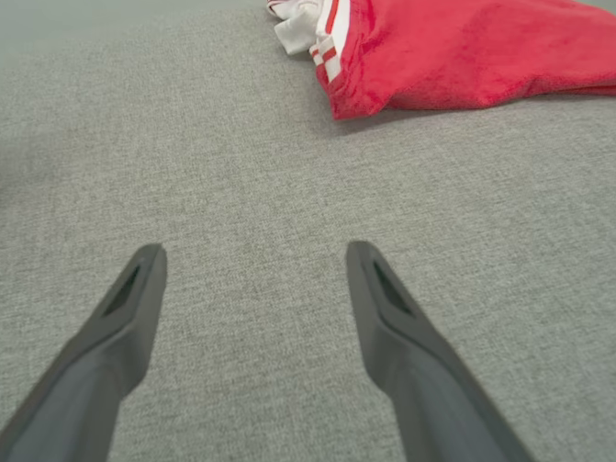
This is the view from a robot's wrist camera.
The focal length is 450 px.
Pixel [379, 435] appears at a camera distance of 138 mm.
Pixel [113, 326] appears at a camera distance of 78 mm.
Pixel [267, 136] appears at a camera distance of 224 mm.
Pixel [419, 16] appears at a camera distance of 257 mm.
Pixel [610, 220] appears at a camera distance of 197 mm.
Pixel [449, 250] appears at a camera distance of 183 mm.
